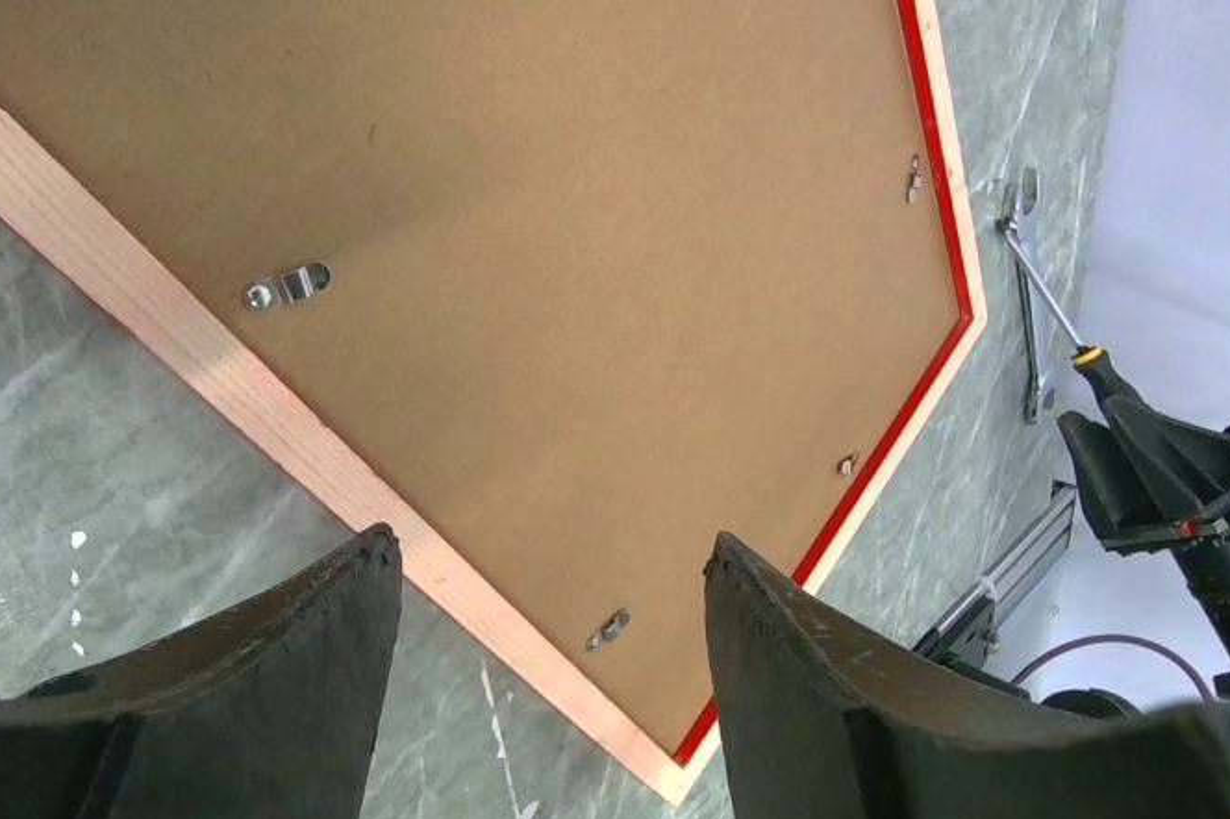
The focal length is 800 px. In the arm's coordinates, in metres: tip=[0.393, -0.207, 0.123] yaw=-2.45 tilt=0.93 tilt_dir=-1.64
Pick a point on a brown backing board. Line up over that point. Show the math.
Brown backing board: pixel (589, 184)
Spot straight below the gripper: (334, 448)
Gap right in the image ≈ 0.096 m
Gap up in the image ≈ 0.071 m
Image right, in the arm's axes = (cos(yaw), sin(yaw)) = (cos(-2.45), sin(-2.45)) = (-0.770, -0.638)
Image up, in the arm's axes = (-sin(yaw), cos(yaw)) = (0.638, -0.770)
Move = gap right × image right + gap up × image up = 0.096 × (-0.770, -0.638) + 0.071 × (0.638, -0.770) = (-0.029, -0.116) m
New position = tip + move = (0.393, -0.207) + (-0.029, -0.116) = (0.364, -0.323) m
Length of the move = √((-0.029)² + (-0.116)²) = 0.120 m
Already lined up (within 0.02 m)? 0.120 ≥ 0.02, so no
